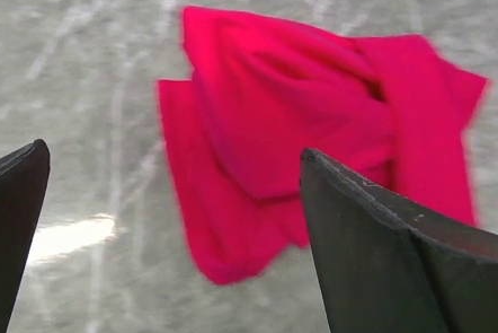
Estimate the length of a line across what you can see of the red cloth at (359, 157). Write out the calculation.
Actual span: about 23.5 cm
Edge pixels: (166, 142), (465, 166)
Span in pixels = sqrt((465 - 166)^2 + (166 - 142)^2) = 300 px
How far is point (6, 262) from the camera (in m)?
0.117
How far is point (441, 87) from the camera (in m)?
0.340
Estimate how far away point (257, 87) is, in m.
0.297
